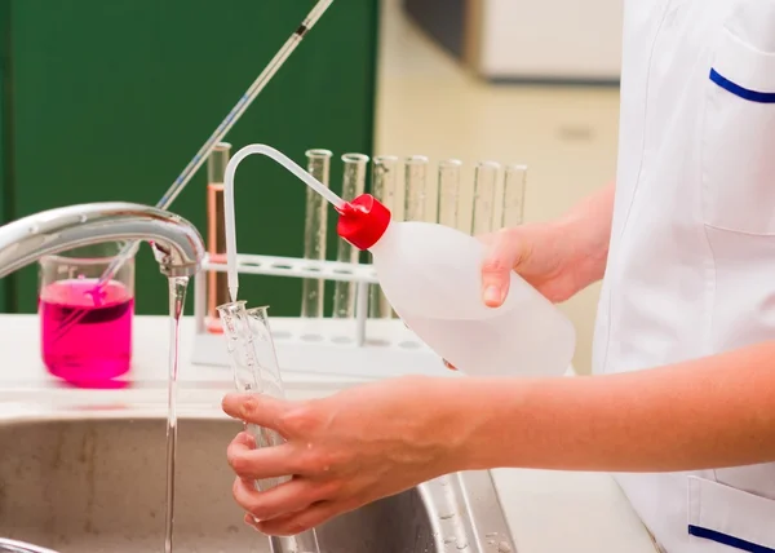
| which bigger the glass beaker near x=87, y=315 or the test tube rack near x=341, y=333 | the test tube rack |
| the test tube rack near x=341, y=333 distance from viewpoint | 1.43 meters |
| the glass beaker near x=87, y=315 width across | 0.07 meters |
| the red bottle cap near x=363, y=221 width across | 0.03 meters |
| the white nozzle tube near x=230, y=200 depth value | 1.06 meters |
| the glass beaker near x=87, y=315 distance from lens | 1.30 meters |
